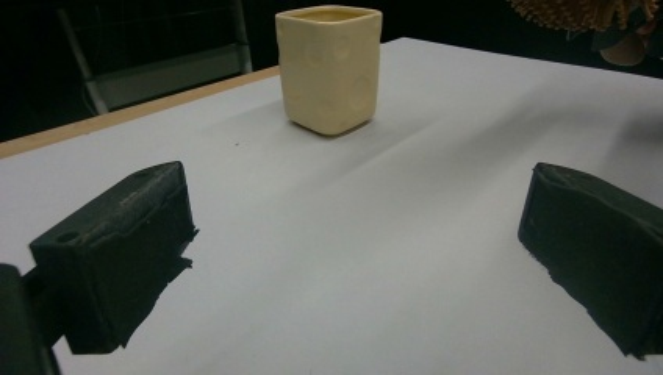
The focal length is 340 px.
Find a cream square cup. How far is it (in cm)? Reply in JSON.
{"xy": [327, 35], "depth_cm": 28.3}
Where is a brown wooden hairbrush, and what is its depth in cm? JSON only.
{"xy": [579, 21], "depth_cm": 21.8}
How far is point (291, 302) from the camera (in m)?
0.187
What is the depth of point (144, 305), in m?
0.070
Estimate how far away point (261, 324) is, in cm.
17.6
